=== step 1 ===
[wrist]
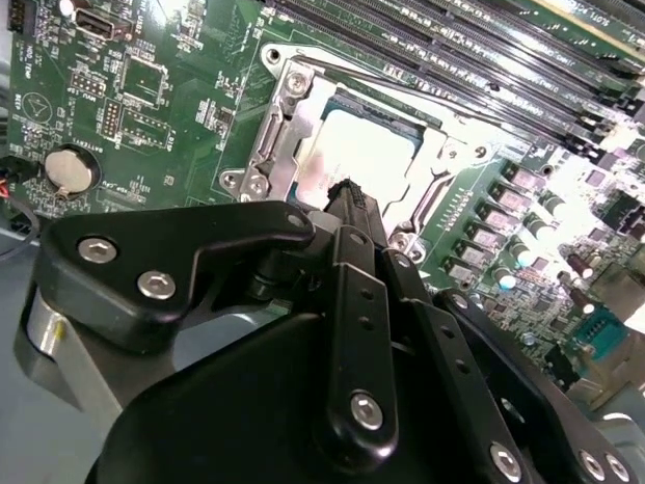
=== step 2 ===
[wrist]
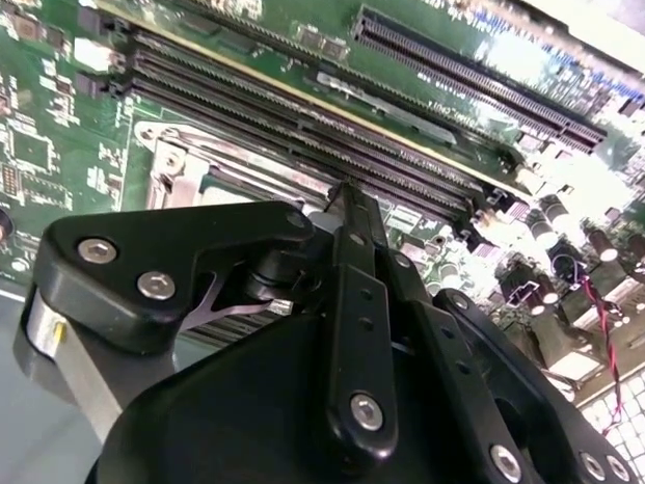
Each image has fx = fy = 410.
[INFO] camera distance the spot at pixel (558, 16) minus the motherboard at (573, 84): -7.1 cm.
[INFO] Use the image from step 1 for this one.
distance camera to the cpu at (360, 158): 17.1 cm.
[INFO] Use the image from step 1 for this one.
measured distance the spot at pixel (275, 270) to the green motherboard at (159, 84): 10.6 cm.
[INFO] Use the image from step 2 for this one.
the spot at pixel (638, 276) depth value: 16.5 cm.
